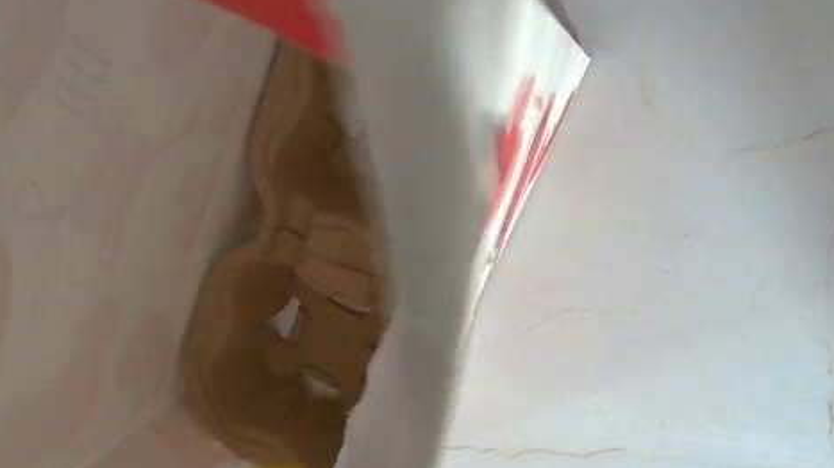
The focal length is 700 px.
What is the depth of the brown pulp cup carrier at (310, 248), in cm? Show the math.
Actual size ≈ 15.2 cm
Edges: (245, 456), (346, 136)
Size in the image = sqrt((346 - 245)^2 + (456 - 136)^2) = 336 px
Distance from the camera = focal length * actual size / size in the image = 700 * 15.2 / 336 = 31.7 cm
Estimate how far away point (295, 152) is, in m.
0.283
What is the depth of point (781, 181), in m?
0.260
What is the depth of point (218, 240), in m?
0.313
